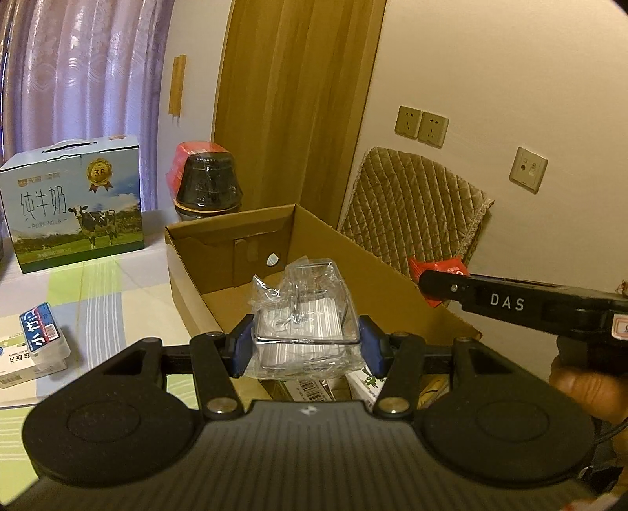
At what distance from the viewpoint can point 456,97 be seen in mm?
642

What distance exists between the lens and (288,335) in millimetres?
132

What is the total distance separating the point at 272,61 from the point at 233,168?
341 mm

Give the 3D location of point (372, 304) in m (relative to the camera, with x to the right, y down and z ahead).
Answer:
(0.084, 0.072, 0.379)

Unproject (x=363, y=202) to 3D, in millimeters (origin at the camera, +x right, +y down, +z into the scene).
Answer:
(167, -148, 896)

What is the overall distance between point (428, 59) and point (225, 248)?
0.765 metres

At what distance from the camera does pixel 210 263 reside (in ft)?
1.357

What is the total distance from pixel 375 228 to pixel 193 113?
2.120ft

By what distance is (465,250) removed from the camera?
2.145 ft

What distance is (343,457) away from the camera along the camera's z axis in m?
0.045

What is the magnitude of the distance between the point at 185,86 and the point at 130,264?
2.128 ft

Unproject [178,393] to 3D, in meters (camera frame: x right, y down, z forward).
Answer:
(-0.151, 0.165, 0.285)

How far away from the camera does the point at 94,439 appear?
0.038 meters

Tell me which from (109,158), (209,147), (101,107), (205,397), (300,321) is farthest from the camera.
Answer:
(101,107)

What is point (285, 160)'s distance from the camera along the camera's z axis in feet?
2.669

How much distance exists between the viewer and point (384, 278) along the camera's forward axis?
0.353m

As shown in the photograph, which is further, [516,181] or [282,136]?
[282,136]

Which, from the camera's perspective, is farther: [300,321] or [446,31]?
[446,31]

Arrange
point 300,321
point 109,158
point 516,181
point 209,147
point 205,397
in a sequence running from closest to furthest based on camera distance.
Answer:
point 205,397 < point 300,321 < point 109,158 < point 209,147 < point 516,181

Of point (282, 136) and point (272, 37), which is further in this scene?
point (282, 136)

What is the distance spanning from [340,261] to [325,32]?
668 mm

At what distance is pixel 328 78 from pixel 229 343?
2.757 feet

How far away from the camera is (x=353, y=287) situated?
401 millimetres
